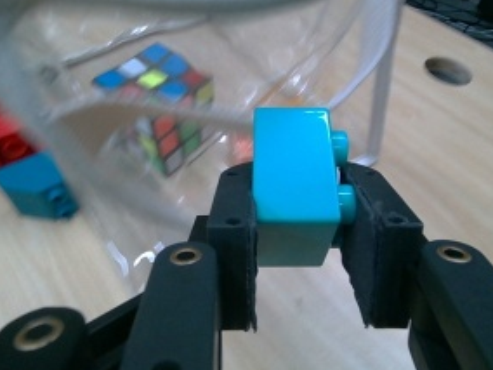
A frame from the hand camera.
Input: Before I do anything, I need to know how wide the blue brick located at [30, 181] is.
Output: About 3.3 centimetres across.
